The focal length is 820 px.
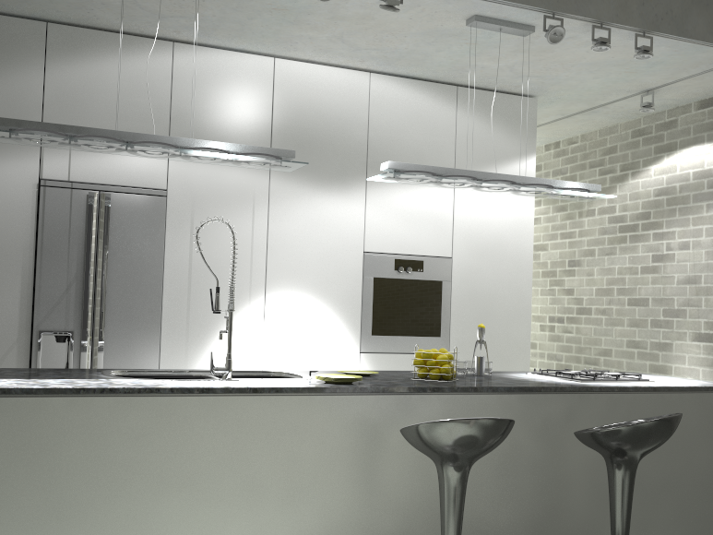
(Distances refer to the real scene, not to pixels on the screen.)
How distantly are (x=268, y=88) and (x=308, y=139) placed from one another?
0.43 metres

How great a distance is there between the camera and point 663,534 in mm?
4219

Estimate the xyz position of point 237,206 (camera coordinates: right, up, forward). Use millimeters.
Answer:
(-779, 401, 5347)

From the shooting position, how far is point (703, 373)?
239 inches

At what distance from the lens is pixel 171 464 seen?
325 centimetres

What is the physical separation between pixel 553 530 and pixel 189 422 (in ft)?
6.16

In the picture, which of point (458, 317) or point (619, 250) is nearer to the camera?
point (458, 317)

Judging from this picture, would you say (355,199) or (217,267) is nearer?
(217,267)

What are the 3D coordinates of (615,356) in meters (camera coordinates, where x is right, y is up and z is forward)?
(2.19, -0.75, 6.94)

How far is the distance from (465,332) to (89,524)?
3.43m

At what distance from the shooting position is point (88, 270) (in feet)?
16.1

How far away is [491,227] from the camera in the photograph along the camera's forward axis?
6099mm

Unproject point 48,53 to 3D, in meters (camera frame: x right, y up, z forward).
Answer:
(-1.86, 1.29, 4.92)

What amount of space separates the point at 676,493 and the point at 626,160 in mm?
3464

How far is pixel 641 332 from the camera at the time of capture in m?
6.68

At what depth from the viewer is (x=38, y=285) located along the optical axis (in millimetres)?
4815

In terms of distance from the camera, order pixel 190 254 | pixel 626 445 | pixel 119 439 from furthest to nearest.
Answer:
pixel 190 254 → pixel 626 445 → pixel 119 439

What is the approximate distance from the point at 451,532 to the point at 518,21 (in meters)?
2.93

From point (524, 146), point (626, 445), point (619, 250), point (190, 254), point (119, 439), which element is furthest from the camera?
point (619, 250)

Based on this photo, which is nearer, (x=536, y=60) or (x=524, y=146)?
(x=536, y=60)

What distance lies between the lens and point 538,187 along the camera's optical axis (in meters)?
4.65

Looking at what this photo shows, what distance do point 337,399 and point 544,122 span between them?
14.4 ft

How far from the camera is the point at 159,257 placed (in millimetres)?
5098
